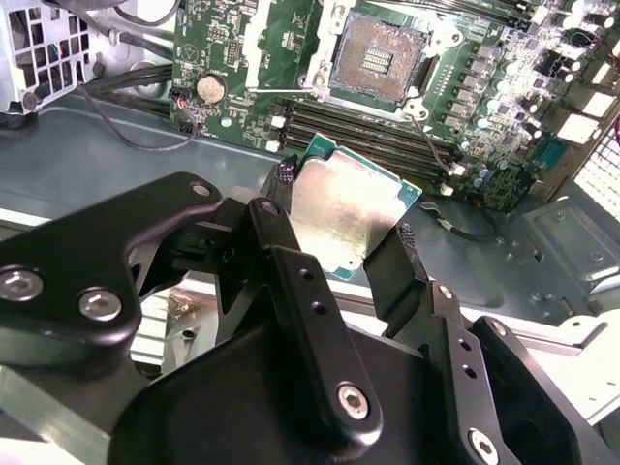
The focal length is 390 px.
- Guess how far the cpu seen at <345, 218> is from the lens.
- approximately 15.0 cm
- depth of the surface at <316, 289>
- approximately 8.6 cm
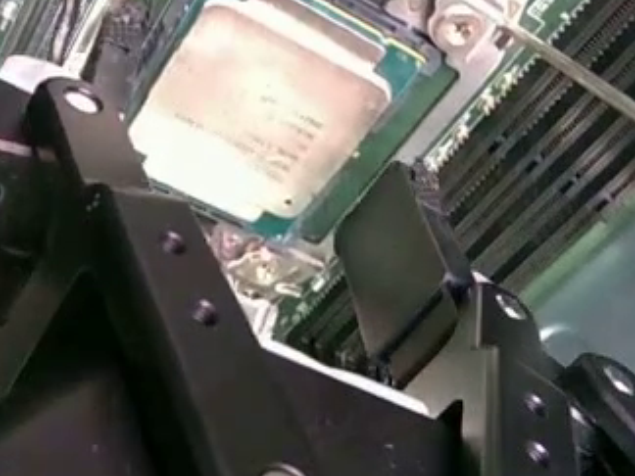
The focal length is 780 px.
- Guess how far the cpu seen at <263, 104> is from the lens.
- approximately 15.1 cm
- depth of the surface at <451, 404>
- approximately 10.6 cm
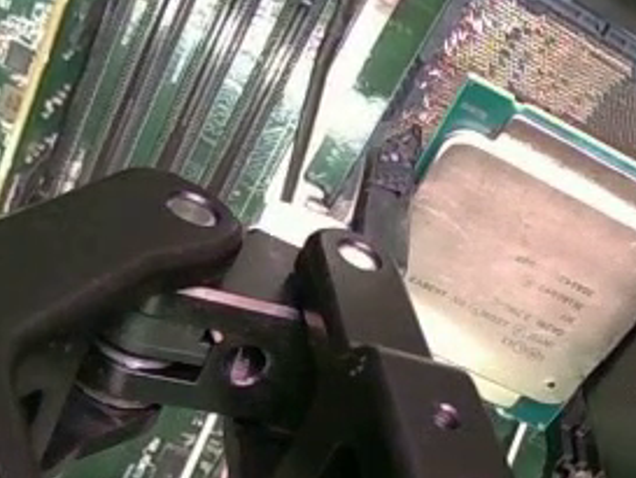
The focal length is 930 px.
- Guess how far the cpu seen at <532, 266> is from the lens.
- approximately 14.4 cm
- depth of the surface at <362, 348>
- approximately 9.3 cm
